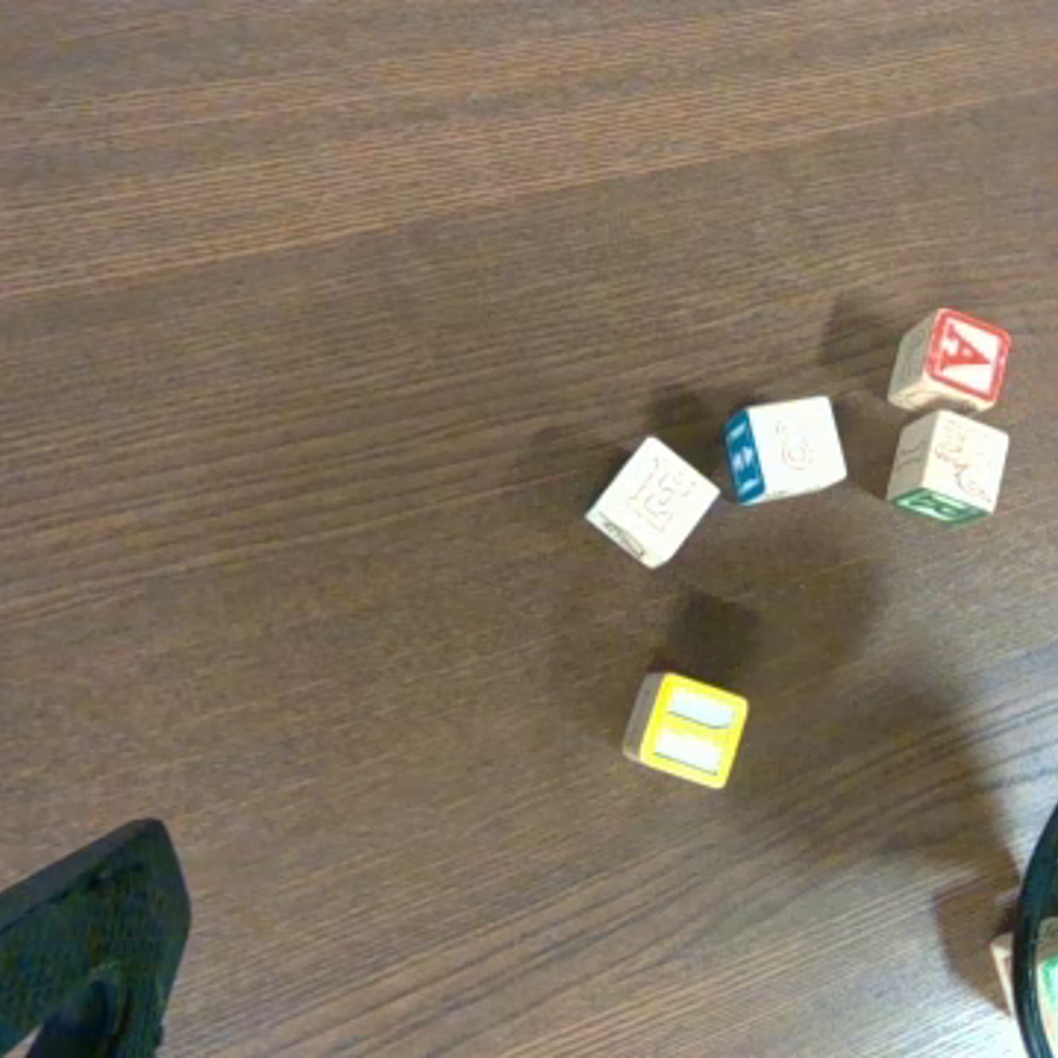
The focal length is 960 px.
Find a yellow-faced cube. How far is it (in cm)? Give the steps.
Location: (692, 718)
Endpoints: (636, 711), (737, 745)
Span in the image = √((737 - 636)² + (745 - 711)²) = 107 px
Physical span ≈ 3.4 cm
Depth = focal length × physical span / span in the image = 960 × 3.4 / 107 = 30.5 cm
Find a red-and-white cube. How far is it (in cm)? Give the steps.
Location: (953, 354)
Endpoints: (901, 352), (1004, 378)
Span in the image = √((1004 - 901)² + (378 - 352)²) = 106 px
Physical span ≈ 3.9 cm
Depth = focal length × physical span / span in the image = 960 × 3.9 / 106 = 35.3 cm
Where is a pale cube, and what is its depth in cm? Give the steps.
Location: (650, 504)
Endpoints: (622, 544), (685, 463)
Span in the image = √((685 - 622)² + (544 - 463)²) = 103 px
Physical span ≈ 3.4 cm
Depth = focal length × physical span / span in the image = 960 × 3.4 / 103 = 31.7 cm
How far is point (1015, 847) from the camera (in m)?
0.357
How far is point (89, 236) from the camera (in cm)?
31.9
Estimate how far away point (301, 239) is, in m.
0.335
